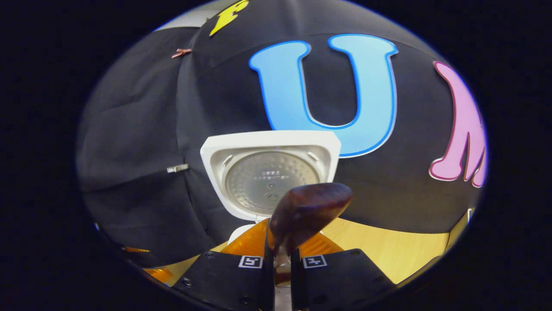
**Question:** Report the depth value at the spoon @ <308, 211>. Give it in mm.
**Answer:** About 56 mm

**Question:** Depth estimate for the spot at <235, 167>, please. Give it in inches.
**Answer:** About 8.9 in

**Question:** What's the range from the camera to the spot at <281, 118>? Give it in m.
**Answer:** About 0.259 m

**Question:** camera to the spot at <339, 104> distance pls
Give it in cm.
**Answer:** About 20.2 cm

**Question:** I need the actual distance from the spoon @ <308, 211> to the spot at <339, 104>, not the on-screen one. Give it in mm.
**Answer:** About 218 mm

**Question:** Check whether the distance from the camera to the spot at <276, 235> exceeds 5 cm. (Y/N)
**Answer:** Y

